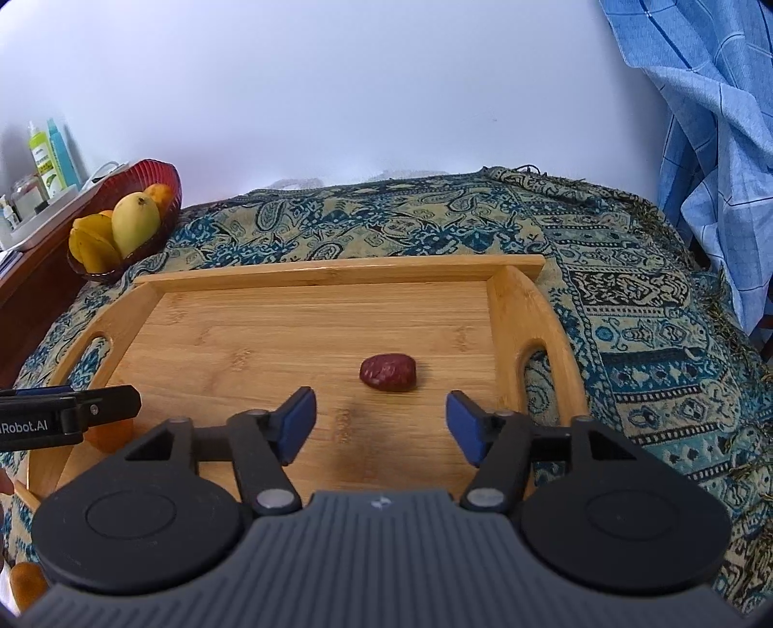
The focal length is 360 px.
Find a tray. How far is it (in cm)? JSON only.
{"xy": [207, 345], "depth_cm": 24.6}
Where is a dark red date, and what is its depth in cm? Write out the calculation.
Location: (387, 371)
Opposite edges: (359, 372), (415, 372)
Size in the image = 415 - 359 = 56 px
Physical size ≈ 3.0 cm
Depth = focal length × physical size / size in the image = 360 × 3.0 / 56 = 19.3 cm
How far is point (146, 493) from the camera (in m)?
0.050
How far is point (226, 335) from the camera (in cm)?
25.2
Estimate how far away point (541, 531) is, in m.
0.046
